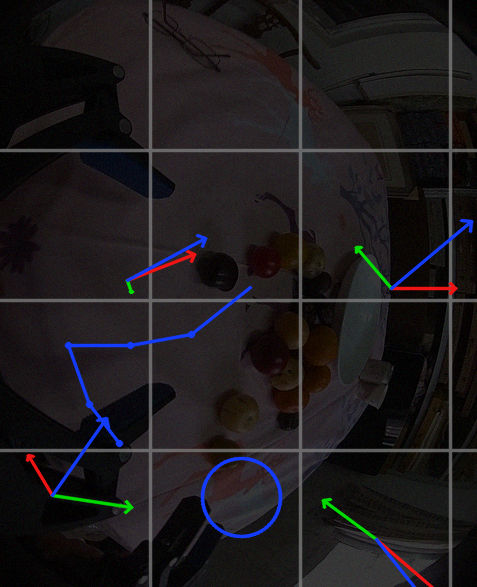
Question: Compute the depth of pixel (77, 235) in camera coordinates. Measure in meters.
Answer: Roughly 0.115 m.

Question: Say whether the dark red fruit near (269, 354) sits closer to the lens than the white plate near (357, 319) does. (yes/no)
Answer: Yes.

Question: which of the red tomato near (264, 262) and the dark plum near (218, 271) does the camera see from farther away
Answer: The red tomato.

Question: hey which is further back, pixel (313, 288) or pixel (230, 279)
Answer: Pixel (313, 288).

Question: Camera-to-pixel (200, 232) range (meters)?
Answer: Roughly 0.180 m.

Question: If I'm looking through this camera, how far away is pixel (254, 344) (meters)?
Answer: Roughly 0.223 m.

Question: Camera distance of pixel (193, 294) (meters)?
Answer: Roughly 0.182 m.

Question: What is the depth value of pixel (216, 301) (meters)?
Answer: Roughly 0.197 m.

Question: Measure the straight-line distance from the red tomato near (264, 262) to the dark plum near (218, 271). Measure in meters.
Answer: Roughly 0.052 m.

